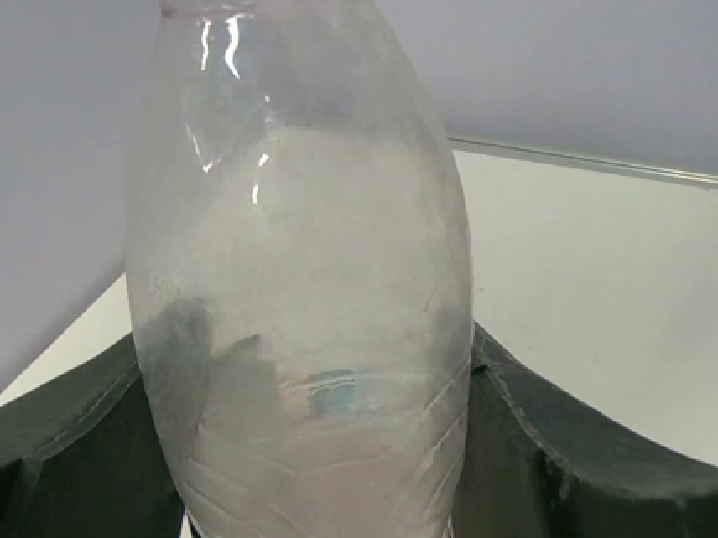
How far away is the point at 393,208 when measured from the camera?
3.80 inches

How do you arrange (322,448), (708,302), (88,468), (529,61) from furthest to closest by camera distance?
(529,61), (708,302), (322,448), (88,468)

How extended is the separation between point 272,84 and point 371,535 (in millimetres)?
65

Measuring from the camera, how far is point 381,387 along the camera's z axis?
10.0 centimetres

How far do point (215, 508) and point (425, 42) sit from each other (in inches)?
35.62

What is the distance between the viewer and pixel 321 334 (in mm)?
96

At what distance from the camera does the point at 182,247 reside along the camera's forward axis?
0.096 meters

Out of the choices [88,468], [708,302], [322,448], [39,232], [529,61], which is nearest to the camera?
[88,468]

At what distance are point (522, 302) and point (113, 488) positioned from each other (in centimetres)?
66.7

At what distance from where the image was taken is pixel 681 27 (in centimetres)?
76.6

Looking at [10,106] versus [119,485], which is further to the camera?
[10,106]

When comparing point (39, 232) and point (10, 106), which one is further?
point (39, 232)

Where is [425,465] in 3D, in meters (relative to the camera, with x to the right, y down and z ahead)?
(0.010, 0.029, 0.108)

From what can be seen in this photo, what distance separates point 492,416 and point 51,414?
0.053 meters

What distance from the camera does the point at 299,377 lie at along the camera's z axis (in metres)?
0.097

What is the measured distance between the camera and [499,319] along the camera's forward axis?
0.716 metres

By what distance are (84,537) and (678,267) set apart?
732mm

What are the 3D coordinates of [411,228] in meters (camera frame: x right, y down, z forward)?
(0.007, -0.006, 0.098)

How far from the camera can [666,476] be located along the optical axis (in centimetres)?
6.6

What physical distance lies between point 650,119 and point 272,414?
0.856m

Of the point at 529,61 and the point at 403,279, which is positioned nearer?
the point at 403,279

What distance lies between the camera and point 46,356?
0.798 m

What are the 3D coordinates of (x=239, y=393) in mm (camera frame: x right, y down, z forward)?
(-16, 17, 99)
